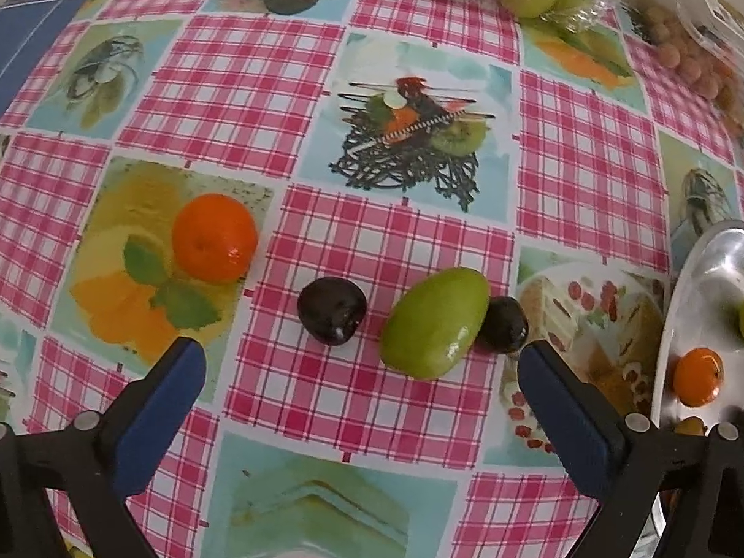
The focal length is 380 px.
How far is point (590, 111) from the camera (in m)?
0.224
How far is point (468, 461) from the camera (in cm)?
15.2
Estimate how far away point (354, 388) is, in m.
0.164
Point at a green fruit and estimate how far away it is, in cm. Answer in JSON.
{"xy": [432, 328], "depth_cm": 14.3}
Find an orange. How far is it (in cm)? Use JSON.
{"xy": [214, 233], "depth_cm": 15.4}
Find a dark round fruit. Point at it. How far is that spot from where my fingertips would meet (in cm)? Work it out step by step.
Where the fingertips would meet: pixel (358, 328), depth: about 13.1 cm
Dark round fruit: pixel (329, 303), depth: about 15.6 cm
Ahead = object depth - fingertip depth = 15.6 - 13.1 = 2.5 cm
Right of the fingertips: about -1.2 cm
Down from the fingertips: about -0.4 cm
Distance = sqrt(ahead^2 + right^2 + down^2) = sqrt(2.5^2 + (-1.2)^2 + (-0.4)^2) = 2.8 cm
